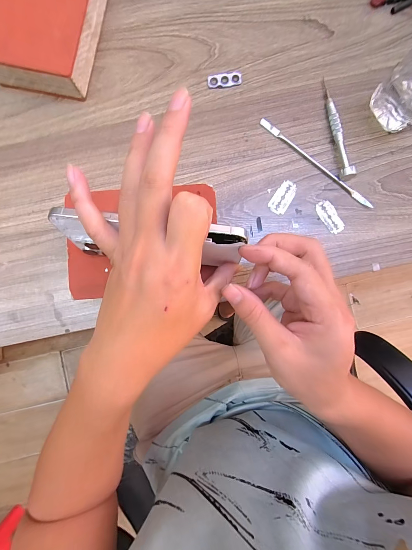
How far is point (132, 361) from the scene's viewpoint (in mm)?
187

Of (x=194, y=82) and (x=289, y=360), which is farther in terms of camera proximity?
(x=194, y=82)

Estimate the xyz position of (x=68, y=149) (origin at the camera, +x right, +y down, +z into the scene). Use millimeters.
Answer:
(-171, -156, 320)

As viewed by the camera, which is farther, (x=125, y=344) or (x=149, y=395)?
(x=149, y=395)

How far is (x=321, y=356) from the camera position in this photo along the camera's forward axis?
7.59 inches

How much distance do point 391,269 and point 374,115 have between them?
3.112 feet

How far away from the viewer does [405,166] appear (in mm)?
317

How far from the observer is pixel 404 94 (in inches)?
11.75

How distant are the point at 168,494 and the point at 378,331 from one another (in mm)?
1062

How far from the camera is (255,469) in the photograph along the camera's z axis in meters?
0.269

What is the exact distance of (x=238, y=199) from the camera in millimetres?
316

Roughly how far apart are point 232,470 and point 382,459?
0.168 m

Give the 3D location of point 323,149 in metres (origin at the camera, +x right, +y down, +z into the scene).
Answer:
(0.145, -0.155, 0.319)

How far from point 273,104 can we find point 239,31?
10.3cm

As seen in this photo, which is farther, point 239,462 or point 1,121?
point 1,121

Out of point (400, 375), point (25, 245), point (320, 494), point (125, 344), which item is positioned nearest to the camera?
point (125, 344)

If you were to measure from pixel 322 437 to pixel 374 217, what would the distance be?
11.44 inches

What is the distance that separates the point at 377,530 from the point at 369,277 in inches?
40.00

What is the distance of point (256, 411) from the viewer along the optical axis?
0.374 m

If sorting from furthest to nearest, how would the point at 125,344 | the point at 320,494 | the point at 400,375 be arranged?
the point at 400,375, the point at 320,494, the point at 125,344

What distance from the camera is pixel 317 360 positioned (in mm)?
194

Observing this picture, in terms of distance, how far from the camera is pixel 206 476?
0.268 m

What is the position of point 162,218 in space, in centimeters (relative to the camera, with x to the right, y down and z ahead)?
(-2.8, -3.6, 16.7)
